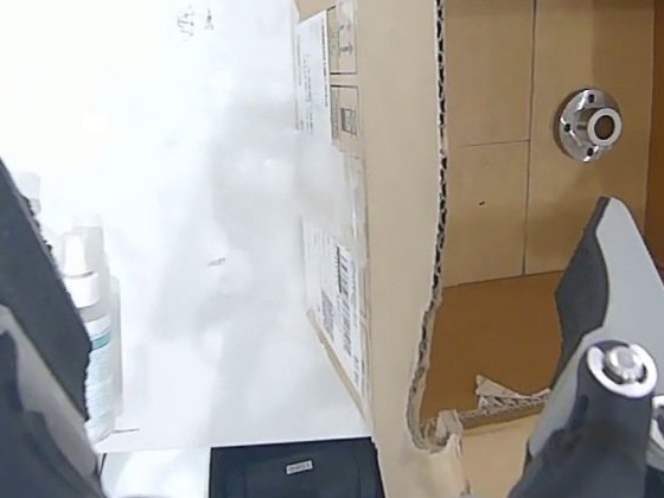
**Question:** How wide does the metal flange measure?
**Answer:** Approximately 0.054 meters

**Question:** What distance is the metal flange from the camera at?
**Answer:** Approximately 0.445 meters

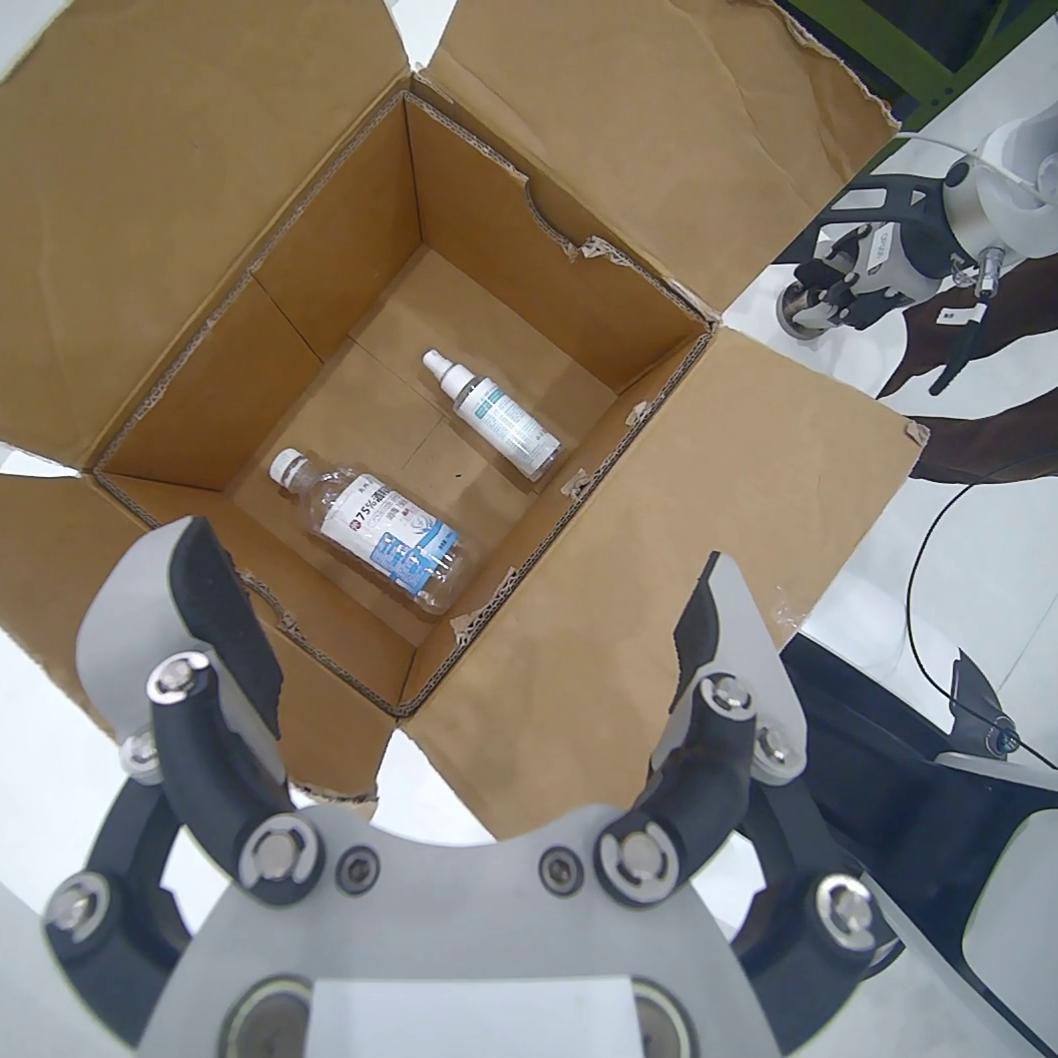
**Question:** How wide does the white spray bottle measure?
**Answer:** Approximately 0.040 meters

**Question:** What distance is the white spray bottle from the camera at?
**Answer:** Approximately 0.390 meters

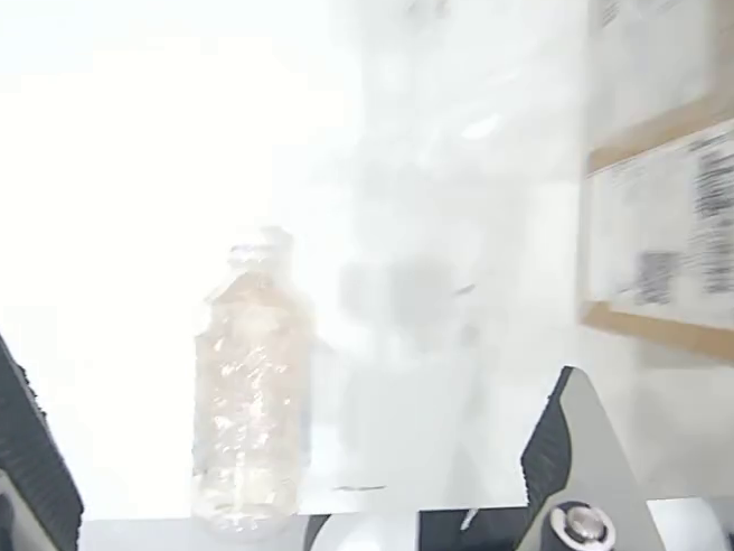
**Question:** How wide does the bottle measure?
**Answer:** Approximately 0.070 meters

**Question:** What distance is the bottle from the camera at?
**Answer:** Approximately 0.302 meters

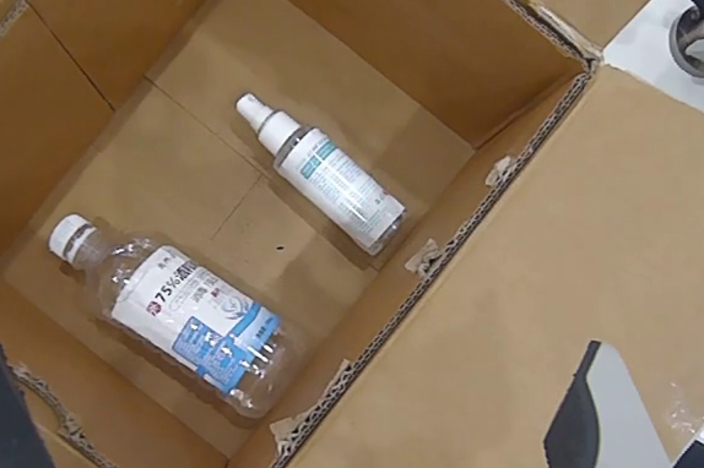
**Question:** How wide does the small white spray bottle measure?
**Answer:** Approximately 0.040 meters

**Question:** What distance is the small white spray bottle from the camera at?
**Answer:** Approximately 0.388 meters

